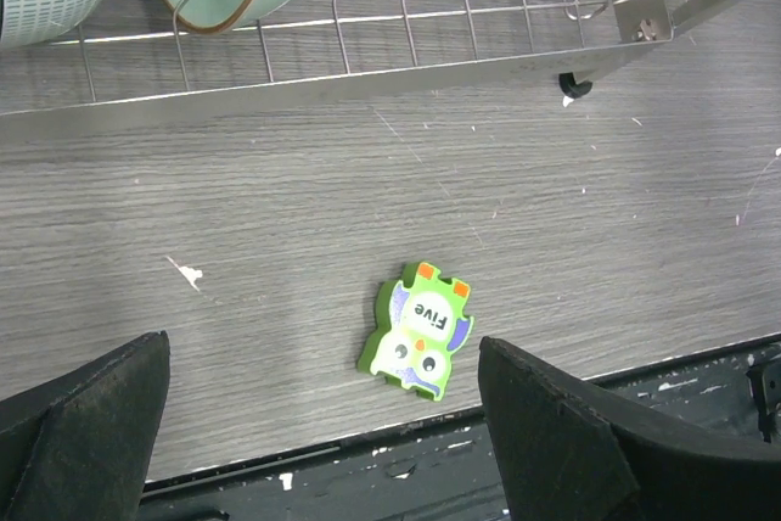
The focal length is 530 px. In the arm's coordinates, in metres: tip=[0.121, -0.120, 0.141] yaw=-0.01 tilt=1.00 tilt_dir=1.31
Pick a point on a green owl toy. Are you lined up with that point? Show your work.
Green owl toy: pixel (415, 341)
Where the gripper would land if it went straight down: (232, 344)
Gap right in the image ≈ 0.096 m
Gap up in the image ≈ 0.001 m
Image right, in the arm's axes = (cos(yaw), sin(yaw)) = (cos(-0.01), sin(-0.01)) = (1.000, -0.010)
Image up, in the arm's axes = (-sin(yaw), cos(yaw)) = (0.010, 1.000)
Move = gap right * image right + gap up * image up = 0.096 * (1.000, -0.010) + 0.001 * (0.010, 1.000) = (0.096, 0.000) m
New position = tip + move = (0.121, -0.120) + (0.096, 0.000) = (0.217, -0.120) m
Distance to move = sqrt(0.096^2 + 0.000^2) = 0.096 m
Lined up (within 0.02 m)? 0.096 >= 0.02, so no
